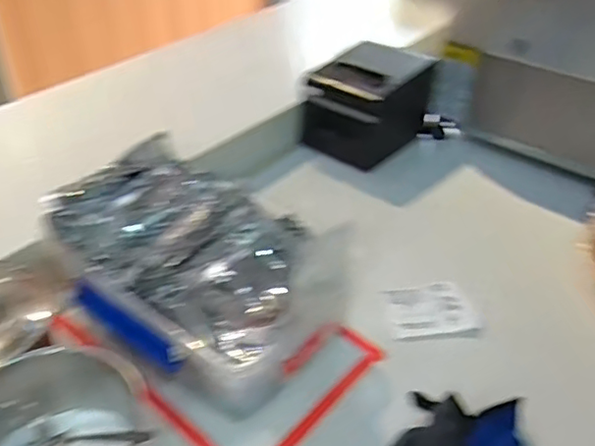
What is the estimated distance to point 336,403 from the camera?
0.58 m

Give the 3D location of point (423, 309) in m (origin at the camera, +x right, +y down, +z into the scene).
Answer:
(0.142, 0.098, 0.690)

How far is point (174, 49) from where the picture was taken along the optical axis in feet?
3.85

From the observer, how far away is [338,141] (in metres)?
0.92

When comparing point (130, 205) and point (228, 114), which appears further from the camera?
point (228, 114)

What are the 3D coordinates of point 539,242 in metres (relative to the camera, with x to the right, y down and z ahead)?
(0.287, 0.023, 0.726)

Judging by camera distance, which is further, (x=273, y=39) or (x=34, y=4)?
(x=34, y=4)

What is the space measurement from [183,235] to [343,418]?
23.6 cm

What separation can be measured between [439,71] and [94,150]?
24.76 inches

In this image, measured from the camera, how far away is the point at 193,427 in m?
0.57

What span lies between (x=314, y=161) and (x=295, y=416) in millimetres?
458

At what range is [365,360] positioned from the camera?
2.061 feet

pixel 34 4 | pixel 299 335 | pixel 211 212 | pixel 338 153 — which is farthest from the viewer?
pixel 34 4

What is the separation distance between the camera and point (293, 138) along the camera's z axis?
0.98m

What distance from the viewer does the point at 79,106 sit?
109.4cm

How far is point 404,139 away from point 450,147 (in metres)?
0.08

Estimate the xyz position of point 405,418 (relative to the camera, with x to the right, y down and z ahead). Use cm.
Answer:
(10.1, 18.3, 57.6)

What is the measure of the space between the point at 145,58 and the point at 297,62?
0.30 m

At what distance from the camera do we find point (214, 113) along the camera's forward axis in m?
1.18

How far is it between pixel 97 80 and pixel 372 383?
30.82 inches

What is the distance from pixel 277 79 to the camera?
3.885 feet

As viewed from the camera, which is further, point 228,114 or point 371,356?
point 228,114

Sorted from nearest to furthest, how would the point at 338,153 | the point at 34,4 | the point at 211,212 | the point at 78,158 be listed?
the point at 211,212 < the point at 338,153 < the point at 78,158 < the point at 34,4
